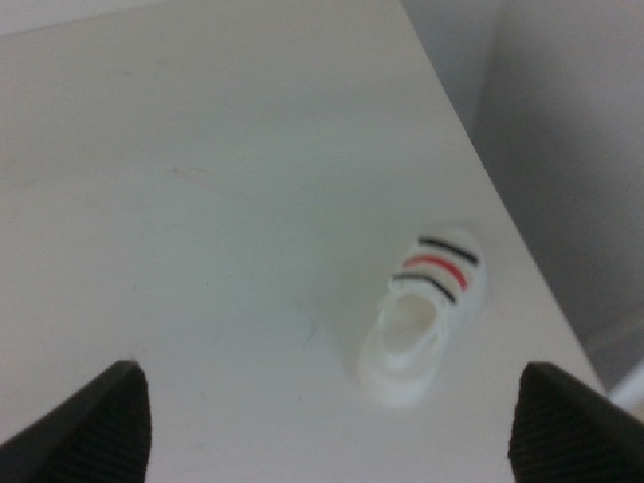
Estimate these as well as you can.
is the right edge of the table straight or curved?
straight

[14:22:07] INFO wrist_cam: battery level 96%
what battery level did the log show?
the log showed a battery level of 96%.

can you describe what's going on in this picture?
a small white shoe with black and red stripes is sitting on a plain, pale tabletop. two dark gripper fingers poke in at the bottom corners, and there's a blurry grey area past the table's right edge.

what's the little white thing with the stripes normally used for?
wearing on a foot

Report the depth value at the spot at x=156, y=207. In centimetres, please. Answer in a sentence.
The spot at x=156, y=207 appears at a camera distance of 47.3 cm.

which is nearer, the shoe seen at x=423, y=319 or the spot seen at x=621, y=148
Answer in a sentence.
From the camera's viewpoint, the closer of the shoe seen at x=423, y=319 and the spot seen at x=621, y=148 is the shoe.

